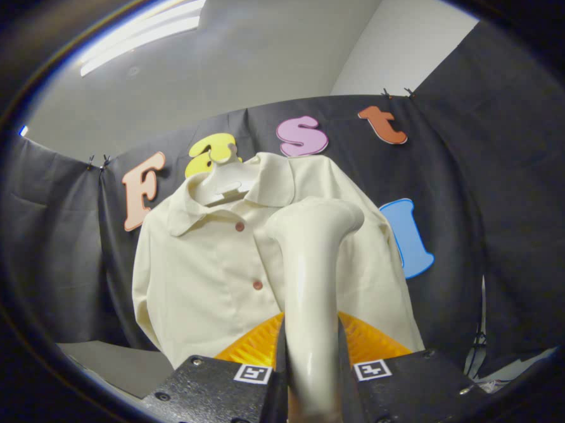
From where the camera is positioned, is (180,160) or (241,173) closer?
(241,173)

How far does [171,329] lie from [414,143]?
1.07 m

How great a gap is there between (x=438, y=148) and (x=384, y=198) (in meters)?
0.43

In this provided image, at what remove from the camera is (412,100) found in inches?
35.75

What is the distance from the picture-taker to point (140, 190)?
2.351 ft

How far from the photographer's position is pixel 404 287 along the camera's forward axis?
0.24 meters

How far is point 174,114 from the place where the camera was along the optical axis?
175.7 cm

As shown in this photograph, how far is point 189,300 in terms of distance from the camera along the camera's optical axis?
263 mm

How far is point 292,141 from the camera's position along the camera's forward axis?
2.550ft

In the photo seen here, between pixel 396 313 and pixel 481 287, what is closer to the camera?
pixel 396 313

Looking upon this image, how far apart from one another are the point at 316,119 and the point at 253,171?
0.63 meters

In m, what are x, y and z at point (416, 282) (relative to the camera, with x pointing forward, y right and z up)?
(0.517, 0.415, -0.254)

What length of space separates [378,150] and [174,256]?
2.609 ft

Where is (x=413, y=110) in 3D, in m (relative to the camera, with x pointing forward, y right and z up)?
(0.832, 0.671, 0.649)

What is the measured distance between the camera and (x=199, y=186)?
1.169ft

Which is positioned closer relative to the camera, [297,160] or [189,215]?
[189,215]

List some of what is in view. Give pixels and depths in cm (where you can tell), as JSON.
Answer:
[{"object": "garment steamer", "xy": [311, 266], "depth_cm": 12.8}, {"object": "cream shirt", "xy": [206, 273], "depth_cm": 28.0}, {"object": "white hanger", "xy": [223, 177]}, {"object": "ceiling light", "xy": [146, 36]}]

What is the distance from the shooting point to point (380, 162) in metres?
0.71
